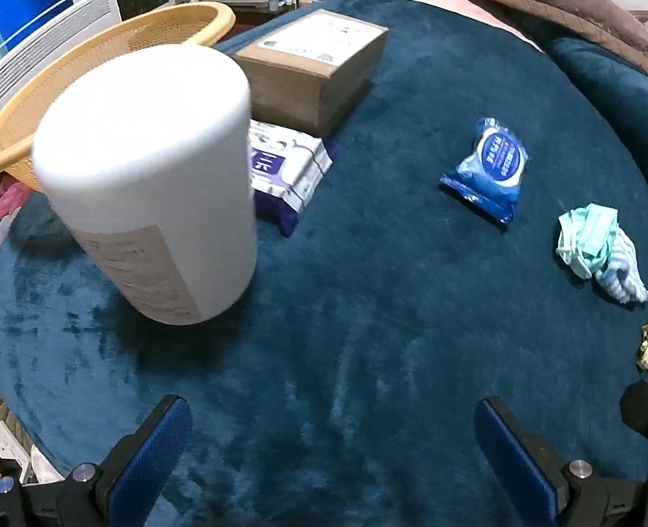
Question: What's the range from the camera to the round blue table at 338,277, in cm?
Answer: I'd say 23.6 cm.

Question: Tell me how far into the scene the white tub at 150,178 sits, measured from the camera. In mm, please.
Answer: Looks like 96 mm.

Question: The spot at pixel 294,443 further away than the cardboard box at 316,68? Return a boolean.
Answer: false

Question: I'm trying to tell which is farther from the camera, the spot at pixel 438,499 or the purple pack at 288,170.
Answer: Looks like the purple pack at 288,170.

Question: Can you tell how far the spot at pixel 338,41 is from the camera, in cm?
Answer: That's 25.8 cm.

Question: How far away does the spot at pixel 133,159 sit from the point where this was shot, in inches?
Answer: Depth: 3.6 in.

